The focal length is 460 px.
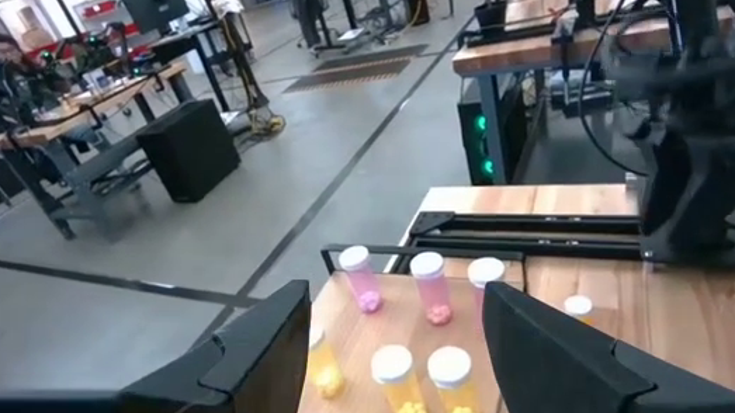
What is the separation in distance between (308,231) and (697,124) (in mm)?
2116

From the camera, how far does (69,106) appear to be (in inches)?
117.62

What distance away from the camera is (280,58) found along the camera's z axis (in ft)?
18.763

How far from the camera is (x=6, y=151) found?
2943mm

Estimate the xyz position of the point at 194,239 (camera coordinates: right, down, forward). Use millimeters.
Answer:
(-1033, 199, 2703)

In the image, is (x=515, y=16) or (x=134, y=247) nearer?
(x=515, y=16)

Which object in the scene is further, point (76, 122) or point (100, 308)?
point (76, 122)

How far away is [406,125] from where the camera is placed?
3231 mm

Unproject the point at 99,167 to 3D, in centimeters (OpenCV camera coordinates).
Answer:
(-177.6, -25.4, 299.0)

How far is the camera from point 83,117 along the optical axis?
9.199 feet

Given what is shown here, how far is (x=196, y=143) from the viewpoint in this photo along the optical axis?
10.191 feet

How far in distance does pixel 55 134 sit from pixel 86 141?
440 millimetres

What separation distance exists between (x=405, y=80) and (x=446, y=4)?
2155 millimetres

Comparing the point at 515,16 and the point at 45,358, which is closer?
the point at 515,16

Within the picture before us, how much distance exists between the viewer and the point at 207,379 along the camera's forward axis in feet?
0.196

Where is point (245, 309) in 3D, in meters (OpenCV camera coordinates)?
(-0.550, 0.466, 2.026)

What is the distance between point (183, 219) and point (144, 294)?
718mm

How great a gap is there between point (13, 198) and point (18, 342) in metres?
2.279

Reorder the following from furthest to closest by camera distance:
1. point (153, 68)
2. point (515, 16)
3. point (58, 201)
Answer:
point (153, 68)
point (58, 201)
point (515, 16)

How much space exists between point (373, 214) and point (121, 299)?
1.409 metres

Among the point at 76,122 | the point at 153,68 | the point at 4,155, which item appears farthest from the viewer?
the point at 153,68

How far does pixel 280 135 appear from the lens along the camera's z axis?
3.773m

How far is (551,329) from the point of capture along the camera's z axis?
0.079 m
